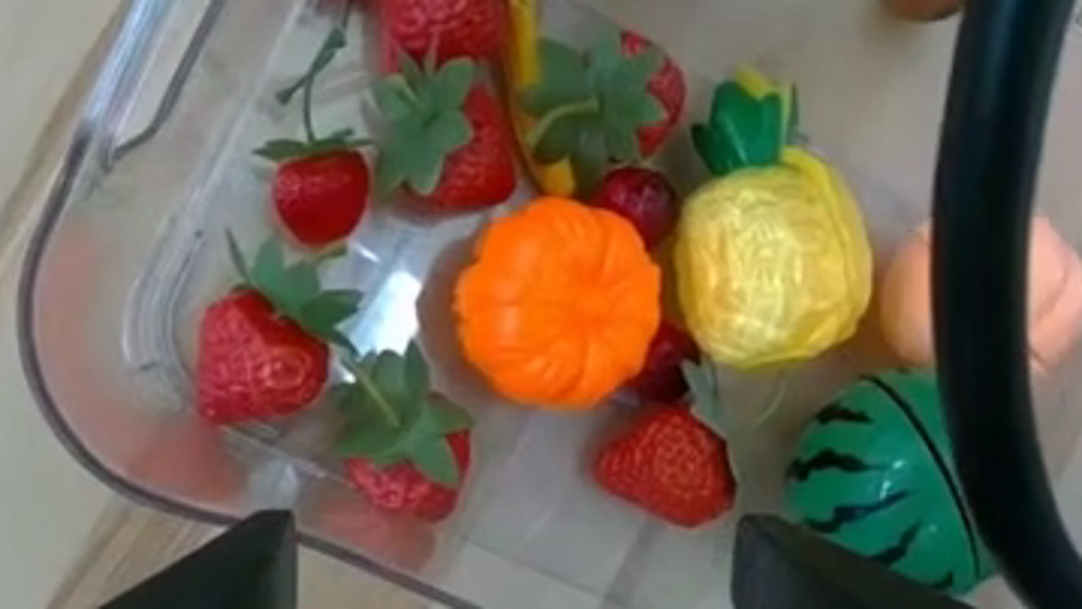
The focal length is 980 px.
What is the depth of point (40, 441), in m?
0.24
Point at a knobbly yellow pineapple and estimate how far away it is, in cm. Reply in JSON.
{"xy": [767, 260], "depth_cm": 23.6}
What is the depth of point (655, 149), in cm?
25.4
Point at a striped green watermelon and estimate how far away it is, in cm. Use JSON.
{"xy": [884, 471], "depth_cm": 23.4}
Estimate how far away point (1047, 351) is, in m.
0.26
